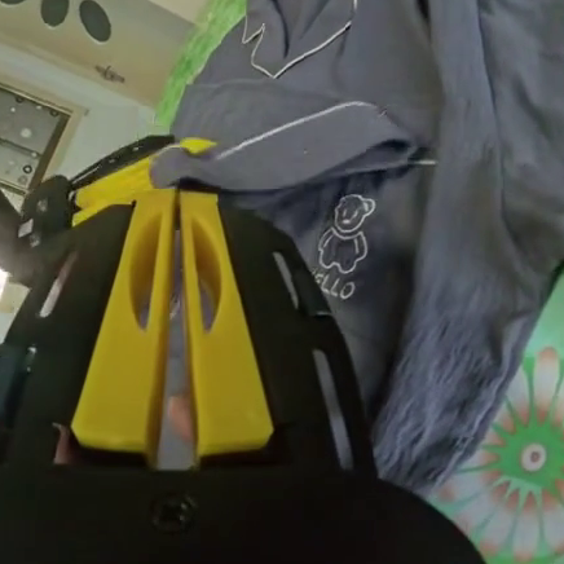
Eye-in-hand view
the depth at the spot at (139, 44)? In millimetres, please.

about 1840 mm

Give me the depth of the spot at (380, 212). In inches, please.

about 8.5 in

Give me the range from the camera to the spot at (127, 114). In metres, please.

about 2.312 m

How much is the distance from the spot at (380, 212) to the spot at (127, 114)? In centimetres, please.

about 267.4 cm

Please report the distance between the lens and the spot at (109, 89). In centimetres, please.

about 219.4 cm

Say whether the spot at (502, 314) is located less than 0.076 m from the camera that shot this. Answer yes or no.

no

